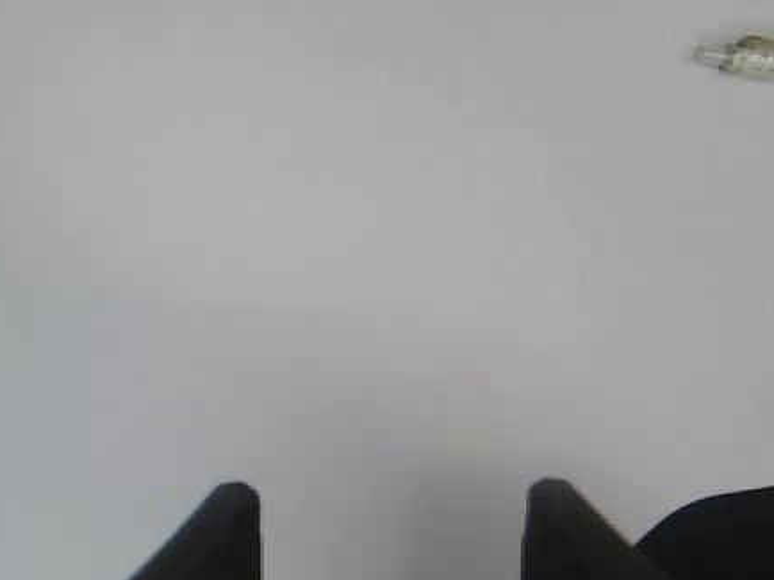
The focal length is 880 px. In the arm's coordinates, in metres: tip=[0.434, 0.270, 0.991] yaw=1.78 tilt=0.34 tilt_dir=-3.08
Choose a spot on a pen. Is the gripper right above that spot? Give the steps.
Pen: at (765, 58)
Spot straight below the gripper: (357, 377)
Gap right in the image ≈ 0.157 m
Gap up in the image ≈ 0.125 m
Image right, in the arm's axes = (cos(yaw), sin(yaw)) = (cos(1.78), sin(1.78)) = (-0.208, 0.978)
Image up, in the arm's axes = (-sin(yaw), cos(yaw)) = (-0.978, -0.208)
Move = gap right × image right + gap up × image up = 0.157 × (-0.208, 0.978) + 0.125 × (-0.978, -0.208) = (-0.155, 0.128) m
Target = tip + move = (0.434, 0.270) + (-0.155, 0.128) = (0.279, 0.398) m
Distance to move = √((-0.155)² + 0.128²) = 0.201 m
Lined up (within 0.02 m)? 0.201 ≥ 0.02, so no
